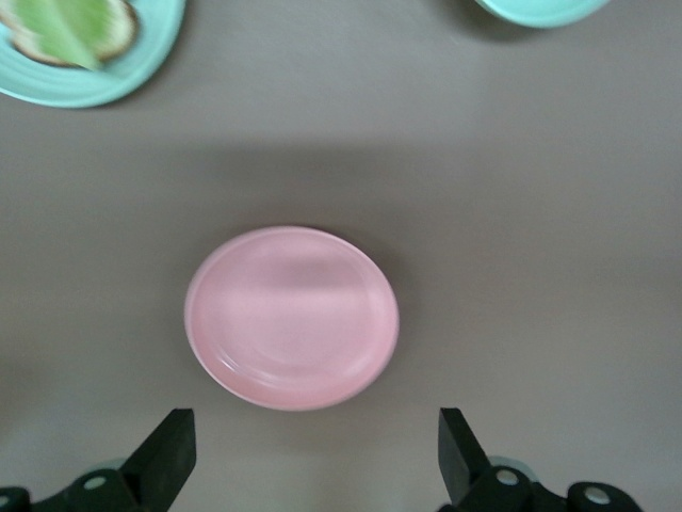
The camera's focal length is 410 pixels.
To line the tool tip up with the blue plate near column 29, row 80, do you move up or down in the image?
up
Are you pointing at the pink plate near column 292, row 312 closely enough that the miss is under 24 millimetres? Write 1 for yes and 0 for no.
0
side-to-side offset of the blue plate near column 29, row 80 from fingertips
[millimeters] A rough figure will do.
225 left
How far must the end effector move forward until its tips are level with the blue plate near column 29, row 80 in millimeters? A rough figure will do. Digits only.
158
